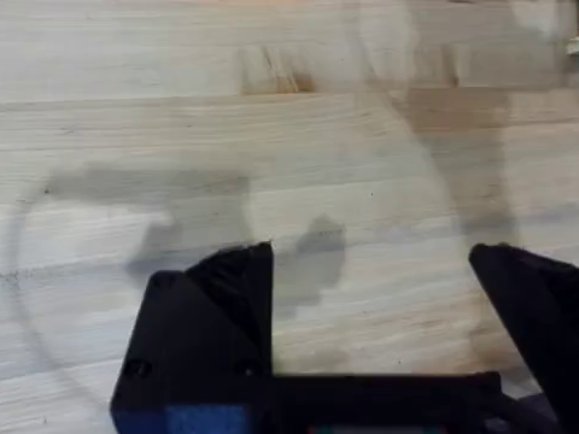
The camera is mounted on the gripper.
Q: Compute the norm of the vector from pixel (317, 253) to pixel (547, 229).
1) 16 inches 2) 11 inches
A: 2)
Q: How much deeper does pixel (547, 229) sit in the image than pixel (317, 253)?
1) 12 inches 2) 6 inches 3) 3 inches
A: 3)
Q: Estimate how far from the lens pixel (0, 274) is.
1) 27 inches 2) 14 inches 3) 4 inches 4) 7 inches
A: 2)
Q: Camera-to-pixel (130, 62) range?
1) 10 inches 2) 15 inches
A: 2)
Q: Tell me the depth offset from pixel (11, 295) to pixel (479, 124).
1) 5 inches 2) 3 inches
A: 1)
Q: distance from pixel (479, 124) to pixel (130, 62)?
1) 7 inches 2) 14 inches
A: 2)
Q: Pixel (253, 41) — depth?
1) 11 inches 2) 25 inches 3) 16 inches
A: 3)
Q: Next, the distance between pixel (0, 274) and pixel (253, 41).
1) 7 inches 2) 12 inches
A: 2)
